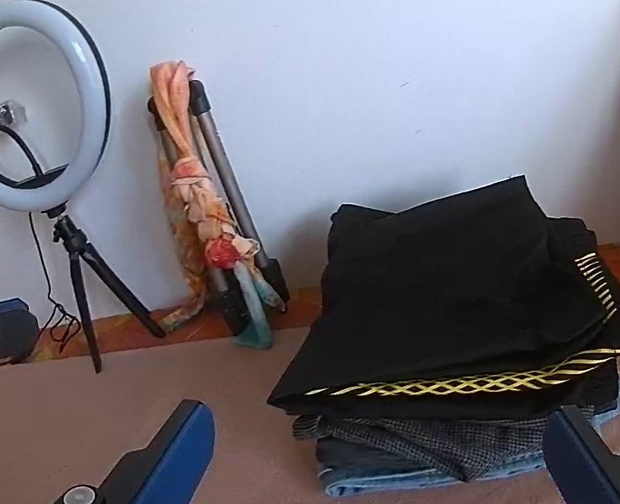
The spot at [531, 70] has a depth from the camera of 45.2 cm.
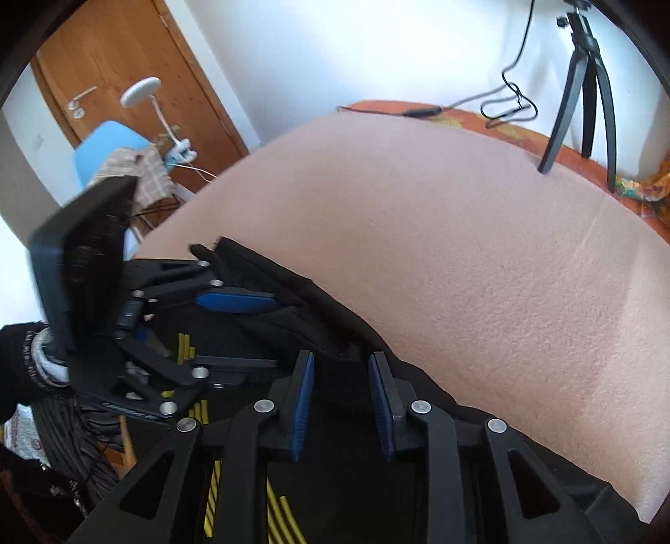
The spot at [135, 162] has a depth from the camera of 52.8 cm.
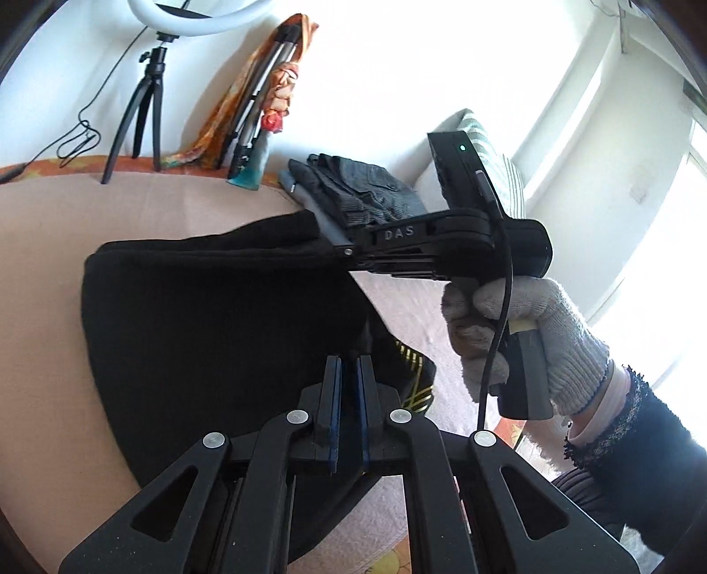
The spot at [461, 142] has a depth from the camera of 14.2 cm.
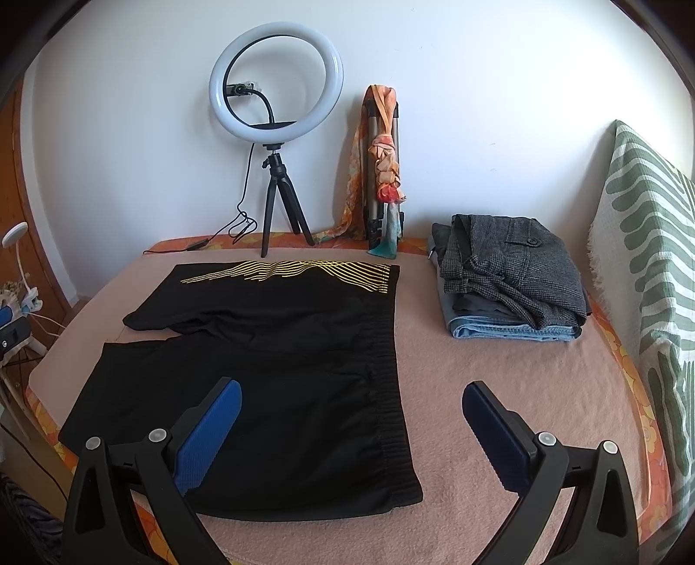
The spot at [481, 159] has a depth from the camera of 44.2 cm.
